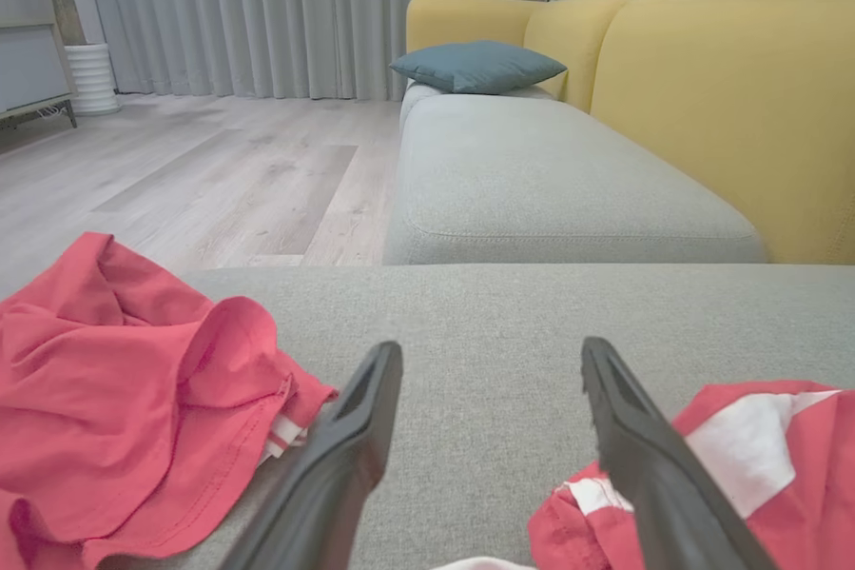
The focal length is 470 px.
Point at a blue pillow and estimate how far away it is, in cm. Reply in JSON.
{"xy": [482, 66], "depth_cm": 155.7}
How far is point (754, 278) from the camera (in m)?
0.45
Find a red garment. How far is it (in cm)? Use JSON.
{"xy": [72, 442], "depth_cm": 21.4}
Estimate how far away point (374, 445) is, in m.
0.08
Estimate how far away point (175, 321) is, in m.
0.28
